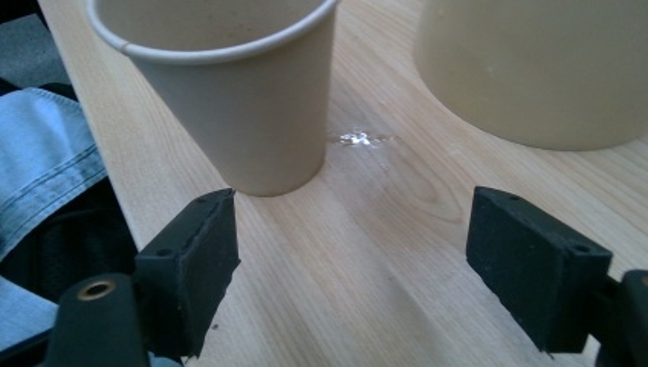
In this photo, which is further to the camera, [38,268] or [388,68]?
[38,268]

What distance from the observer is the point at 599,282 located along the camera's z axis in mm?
63

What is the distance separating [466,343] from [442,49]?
0.128 metres

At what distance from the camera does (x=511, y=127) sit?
0.508 feet

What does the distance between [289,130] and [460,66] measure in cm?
9.1

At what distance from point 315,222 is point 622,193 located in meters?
0.135

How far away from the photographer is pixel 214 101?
0.093 meters

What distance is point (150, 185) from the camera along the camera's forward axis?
0.514 feet

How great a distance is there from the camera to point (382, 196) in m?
0.148

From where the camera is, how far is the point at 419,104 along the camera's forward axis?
176mm

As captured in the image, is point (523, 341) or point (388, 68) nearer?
point (523, 341)

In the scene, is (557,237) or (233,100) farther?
(233,100)

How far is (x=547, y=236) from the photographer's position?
0.226ft

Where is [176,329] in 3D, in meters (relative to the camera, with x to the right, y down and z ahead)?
(-0.029, 0.029, 0.065)

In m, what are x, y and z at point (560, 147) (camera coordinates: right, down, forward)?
(0.112, -0.017, 0.156)

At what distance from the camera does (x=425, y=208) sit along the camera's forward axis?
144 millimetres

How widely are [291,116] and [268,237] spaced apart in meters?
0.056
